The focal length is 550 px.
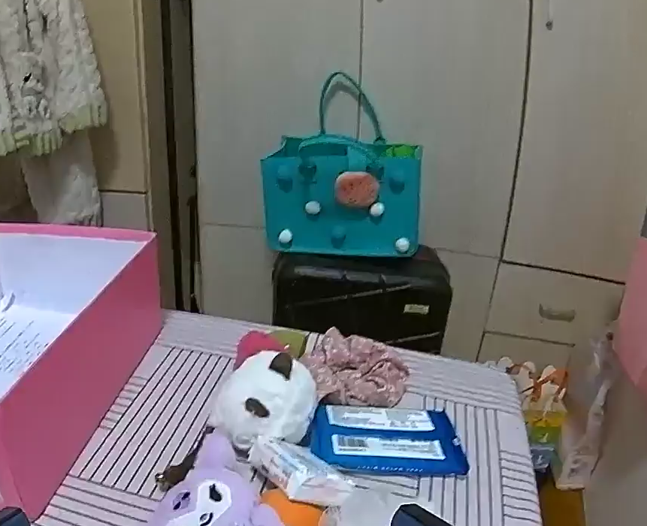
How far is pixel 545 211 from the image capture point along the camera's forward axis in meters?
1.192

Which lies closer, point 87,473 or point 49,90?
point 87,473

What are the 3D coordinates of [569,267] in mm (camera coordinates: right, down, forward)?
(582, -15, 1235)

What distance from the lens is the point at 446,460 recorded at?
1.348 feet

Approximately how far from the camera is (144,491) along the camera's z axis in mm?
363

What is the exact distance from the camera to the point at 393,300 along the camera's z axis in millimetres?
1061

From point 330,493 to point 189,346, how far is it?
263mm

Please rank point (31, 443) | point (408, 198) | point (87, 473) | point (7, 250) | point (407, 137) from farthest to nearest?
point (407, 137) > point (408, 198) > point (7, 250) > point (87, 473) > point (31, 443)

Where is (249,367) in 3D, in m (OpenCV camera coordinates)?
(-0.055, 0.078, 0.411)

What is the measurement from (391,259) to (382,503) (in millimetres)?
791

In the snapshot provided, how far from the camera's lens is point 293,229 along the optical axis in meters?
1.079

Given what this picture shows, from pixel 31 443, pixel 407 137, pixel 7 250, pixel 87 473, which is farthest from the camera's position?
pixel 407 137

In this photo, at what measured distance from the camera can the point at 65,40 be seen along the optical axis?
1075mm

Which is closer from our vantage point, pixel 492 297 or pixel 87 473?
pixel 87 473

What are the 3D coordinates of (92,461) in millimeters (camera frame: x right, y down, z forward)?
(-175, 149, 383)

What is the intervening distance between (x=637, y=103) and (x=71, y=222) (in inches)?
54.02

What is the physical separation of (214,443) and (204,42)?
37.49 inches

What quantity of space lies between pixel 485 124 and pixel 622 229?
0.405m

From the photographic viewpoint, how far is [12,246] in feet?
1.777

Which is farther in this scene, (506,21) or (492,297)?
(492,297)

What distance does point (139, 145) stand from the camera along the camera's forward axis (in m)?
1.322

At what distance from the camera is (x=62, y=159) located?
124.3cm

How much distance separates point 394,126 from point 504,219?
0.311 meters
